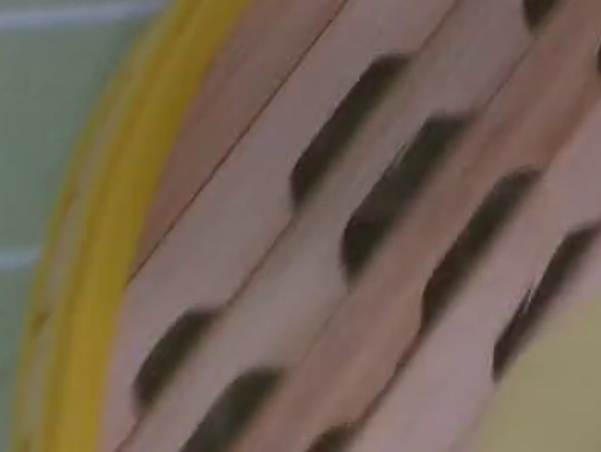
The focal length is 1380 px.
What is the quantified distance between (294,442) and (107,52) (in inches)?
2.95

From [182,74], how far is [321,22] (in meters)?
0.04

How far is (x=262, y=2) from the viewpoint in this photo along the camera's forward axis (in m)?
0.19

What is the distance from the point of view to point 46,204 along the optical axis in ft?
0.76

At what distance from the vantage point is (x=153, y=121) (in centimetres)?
17.5

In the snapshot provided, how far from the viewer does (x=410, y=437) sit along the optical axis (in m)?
0.22

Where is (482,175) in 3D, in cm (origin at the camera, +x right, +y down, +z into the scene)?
(3.0, -0.8, 22.6)

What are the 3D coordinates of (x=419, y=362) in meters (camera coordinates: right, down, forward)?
(0.019, 0.022, 0.219)

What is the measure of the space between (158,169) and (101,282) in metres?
0.02

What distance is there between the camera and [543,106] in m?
0.23

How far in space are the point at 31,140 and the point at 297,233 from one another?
0.05 m

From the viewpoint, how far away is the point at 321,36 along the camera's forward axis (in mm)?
214

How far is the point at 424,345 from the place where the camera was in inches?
8.65

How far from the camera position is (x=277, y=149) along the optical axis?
21.3 centimetres

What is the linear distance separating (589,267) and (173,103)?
0.278 feet

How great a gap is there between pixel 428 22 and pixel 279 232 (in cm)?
4.3

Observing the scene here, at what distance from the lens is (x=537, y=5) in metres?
0.23

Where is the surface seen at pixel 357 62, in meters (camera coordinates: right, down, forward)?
(0.009, -0.026, 0.218)
